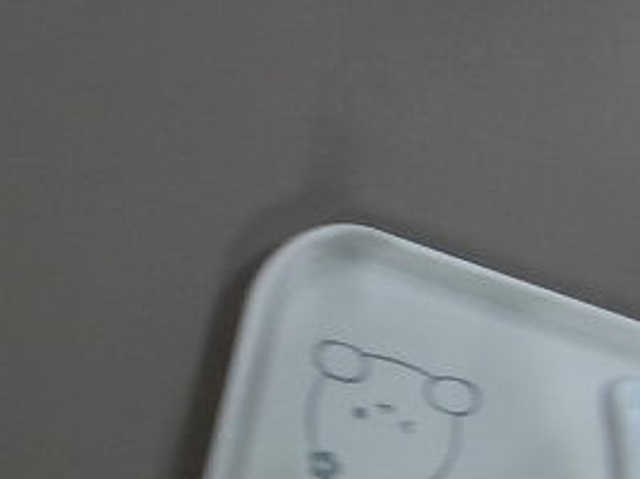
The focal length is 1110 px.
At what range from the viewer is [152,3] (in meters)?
0.34

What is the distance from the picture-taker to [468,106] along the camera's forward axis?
38.7cm

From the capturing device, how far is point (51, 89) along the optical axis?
0.33m

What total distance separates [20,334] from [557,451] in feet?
0.61

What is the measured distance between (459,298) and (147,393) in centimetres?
11.0

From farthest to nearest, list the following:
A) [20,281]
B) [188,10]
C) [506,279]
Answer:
[506,279], [188,10], [20,281]

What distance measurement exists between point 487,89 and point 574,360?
9.7 cm

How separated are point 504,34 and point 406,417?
13.7 centimetres

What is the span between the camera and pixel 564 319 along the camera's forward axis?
39.1 cm

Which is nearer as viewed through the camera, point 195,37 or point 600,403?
point 195,37

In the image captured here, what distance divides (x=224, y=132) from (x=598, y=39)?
0.485 ft

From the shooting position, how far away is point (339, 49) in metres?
0.37

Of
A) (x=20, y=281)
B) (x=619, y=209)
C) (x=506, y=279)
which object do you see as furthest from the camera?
(x=619, y=209)

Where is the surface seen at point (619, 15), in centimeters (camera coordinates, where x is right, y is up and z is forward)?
(10.7, 8.1, 41.7)

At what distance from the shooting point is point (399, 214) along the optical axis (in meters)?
0.37

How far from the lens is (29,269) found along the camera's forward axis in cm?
31.9

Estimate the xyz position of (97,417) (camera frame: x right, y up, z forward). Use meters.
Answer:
(-0.065, -0.053, 0.324)

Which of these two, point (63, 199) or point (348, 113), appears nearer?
point (63, 199)

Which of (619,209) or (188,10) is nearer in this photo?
(188,10)

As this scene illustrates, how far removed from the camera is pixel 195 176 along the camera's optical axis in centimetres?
34.3

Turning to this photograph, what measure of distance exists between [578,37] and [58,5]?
18.7cm

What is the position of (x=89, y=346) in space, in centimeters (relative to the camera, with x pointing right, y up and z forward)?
(-6.8, -3.2, 32.4)

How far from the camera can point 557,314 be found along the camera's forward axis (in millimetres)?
390
